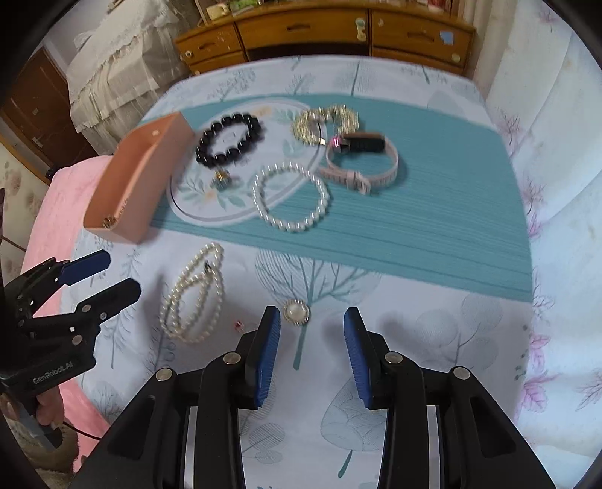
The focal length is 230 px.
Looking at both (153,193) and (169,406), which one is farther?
(153,193)

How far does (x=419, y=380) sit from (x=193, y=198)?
27.3 cm

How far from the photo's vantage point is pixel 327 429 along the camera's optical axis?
14.8 cm

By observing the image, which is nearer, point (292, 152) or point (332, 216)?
point (332, 216)

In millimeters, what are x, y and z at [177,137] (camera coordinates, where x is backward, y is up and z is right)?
(-255, 172, -190)

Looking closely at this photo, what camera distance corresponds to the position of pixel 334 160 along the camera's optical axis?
22.6 cm

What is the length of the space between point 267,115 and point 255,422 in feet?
1.177

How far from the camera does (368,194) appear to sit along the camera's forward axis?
208 millimetres

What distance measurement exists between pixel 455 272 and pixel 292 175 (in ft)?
0.601

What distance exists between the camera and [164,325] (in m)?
0.196

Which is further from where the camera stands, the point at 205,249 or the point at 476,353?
the point at 205,249

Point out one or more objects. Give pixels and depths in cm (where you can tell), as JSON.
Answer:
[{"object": "white pearl bracelet", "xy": [290, 196]}, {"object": "round pearl brooch", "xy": [297, 312], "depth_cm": 18.3}, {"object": "gold chain bracelet", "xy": [326, 122]}]

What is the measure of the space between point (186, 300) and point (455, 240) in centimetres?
26.1

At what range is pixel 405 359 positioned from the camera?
7.6 centimetres

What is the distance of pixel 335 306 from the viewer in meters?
0.180

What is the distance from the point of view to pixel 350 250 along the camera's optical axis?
0.634 ft

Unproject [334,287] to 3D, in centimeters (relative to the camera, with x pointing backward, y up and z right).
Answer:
(-18.5, -2.3, 1.9)

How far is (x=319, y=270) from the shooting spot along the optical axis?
0.192m
